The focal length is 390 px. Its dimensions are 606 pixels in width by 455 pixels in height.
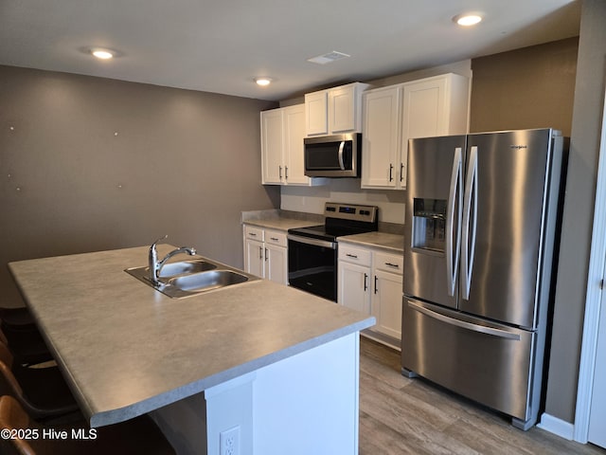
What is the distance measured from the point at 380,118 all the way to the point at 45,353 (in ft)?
9.85

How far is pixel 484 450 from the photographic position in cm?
215

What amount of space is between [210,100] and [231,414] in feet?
12.9

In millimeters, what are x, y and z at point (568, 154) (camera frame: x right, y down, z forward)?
(1511, -412, 2225)

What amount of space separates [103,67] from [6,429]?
10.7ft

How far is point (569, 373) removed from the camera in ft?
7.29

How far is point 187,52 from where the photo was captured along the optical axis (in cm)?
297

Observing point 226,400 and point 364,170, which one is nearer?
point 226,400

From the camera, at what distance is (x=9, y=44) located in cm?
277

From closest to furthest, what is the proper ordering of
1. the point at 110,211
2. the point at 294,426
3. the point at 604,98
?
the point at 294,426 < the point at 604,98 < the point at 110,211

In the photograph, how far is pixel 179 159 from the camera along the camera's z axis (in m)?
4.33

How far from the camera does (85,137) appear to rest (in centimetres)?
373

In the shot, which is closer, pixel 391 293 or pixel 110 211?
pixel 391 293

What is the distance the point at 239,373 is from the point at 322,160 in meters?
3.08

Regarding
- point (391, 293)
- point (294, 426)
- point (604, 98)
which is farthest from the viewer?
point (391, 293)

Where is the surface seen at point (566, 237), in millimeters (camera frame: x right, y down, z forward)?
(1467, 55, 2176)

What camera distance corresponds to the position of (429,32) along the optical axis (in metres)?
2.55

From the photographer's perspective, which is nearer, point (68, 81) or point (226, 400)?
point (226, 400)

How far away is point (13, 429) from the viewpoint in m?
1.01

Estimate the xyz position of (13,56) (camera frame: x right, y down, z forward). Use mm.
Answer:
(-2273, -1343, 3072)

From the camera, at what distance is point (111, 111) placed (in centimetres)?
384

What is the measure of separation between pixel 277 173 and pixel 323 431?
11.6ft

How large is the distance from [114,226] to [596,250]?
12.9ft
